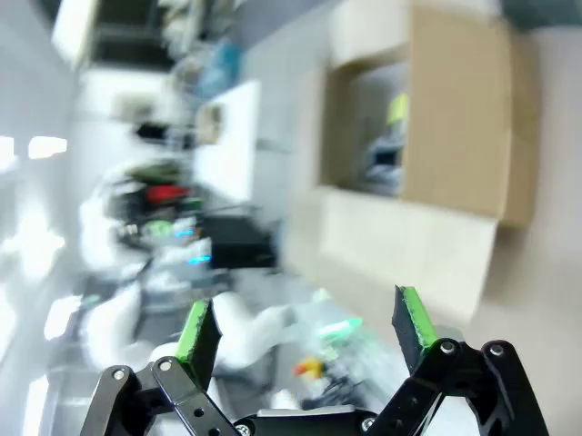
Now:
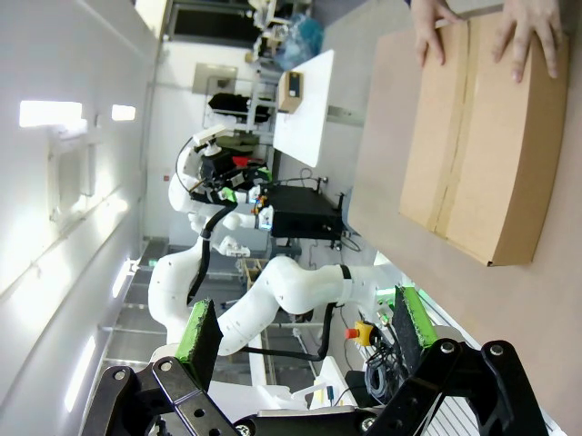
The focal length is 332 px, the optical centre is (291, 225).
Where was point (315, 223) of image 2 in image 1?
[250, 253]
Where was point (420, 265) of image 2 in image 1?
[361, 307]
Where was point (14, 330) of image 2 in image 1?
out of view
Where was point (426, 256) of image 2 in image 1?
[367, 298]
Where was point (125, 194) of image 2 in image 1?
[60, 230]
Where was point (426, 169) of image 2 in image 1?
[362, 219]
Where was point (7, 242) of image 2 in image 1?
out of view
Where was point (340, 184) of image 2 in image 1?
[272, 210]
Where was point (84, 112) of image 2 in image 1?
[15, 146]
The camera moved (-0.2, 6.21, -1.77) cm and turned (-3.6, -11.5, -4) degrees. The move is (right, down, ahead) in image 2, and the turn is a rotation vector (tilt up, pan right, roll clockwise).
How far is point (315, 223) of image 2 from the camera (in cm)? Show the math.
Match in image 1: (250, 253)
Lens distortion: small
Without the rotation = (250, 253) rotated by (3.6, 11.5, 4) degrees = (316, 231)
Disparity in y = 231 - 223 = 8 px, too small to triangulate
Depth by eye ≈ 278.6 cm
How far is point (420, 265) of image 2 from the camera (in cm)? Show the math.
Match in image 1: (361, 307)
Lens distortion: too large to triangulate
Depth by eye ≈ 67.6 cm
